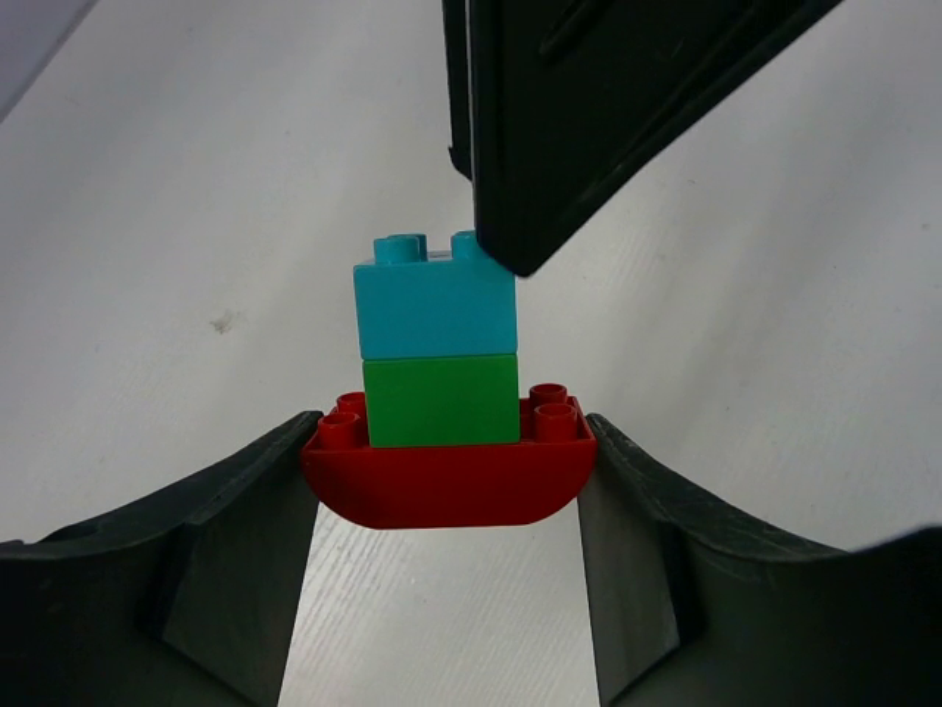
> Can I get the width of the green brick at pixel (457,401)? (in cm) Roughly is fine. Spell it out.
two centimetres
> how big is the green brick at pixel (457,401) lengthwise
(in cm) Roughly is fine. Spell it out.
three centimetres
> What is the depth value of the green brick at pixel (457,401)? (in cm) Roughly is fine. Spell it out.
twelve centimetres
